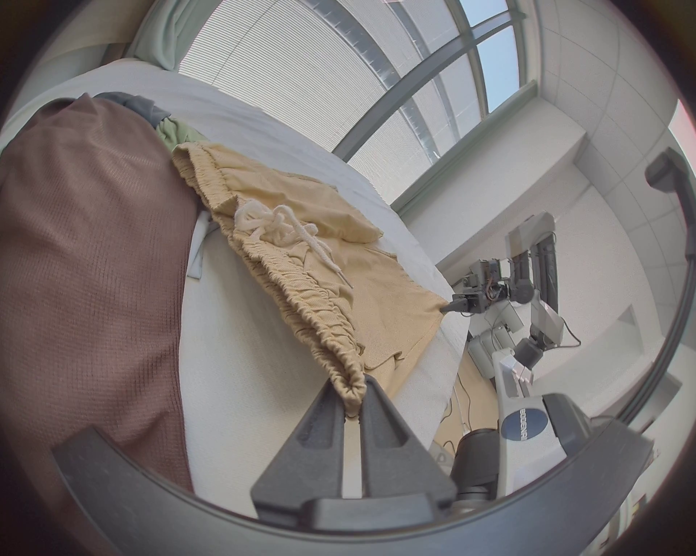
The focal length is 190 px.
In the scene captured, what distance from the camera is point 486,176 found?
64.05 inches

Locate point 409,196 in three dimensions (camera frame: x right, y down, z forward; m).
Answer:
(0.721, -0.961, 2.031)

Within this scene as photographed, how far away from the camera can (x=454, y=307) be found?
414 mm

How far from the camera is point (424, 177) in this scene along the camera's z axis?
6.181ft

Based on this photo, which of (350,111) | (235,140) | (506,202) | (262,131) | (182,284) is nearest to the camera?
(182,284)

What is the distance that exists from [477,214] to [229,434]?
237.5 cm

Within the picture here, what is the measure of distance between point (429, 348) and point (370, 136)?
62.64 inches

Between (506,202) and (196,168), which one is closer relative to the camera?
(196,168)

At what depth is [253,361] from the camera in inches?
5.23

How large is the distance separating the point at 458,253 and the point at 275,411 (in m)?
2.484

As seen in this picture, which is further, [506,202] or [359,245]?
[506,202]

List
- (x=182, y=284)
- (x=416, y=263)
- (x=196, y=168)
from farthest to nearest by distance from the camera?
(x=416, y=263), (x=196, y=168), (x=182, y=284)

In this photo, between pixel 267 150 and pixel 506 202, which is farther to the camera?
pixel 506 202

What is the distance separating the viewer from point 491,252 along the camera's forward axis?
2220 mm

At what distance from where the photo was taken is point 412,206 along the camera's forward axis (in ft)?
6.997

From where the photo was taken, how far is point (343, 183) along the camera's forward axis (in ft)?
2.431

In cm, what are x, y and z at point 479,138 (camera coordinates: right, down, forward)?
(149.4, -159.2, 154.6)

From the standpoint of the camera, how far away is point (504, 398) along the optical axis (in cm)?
25.2

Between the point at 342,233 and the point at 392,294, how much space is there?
14.9 cm

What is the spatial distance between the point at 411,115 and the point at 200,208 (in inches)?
73.58

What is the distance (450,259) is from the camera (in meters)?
2.175

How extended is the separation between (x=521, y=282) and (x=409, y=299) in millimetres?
272

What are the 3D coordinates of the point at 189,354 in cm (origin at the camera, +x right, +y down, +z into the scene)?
(-11.1, 5.3, 10.1)
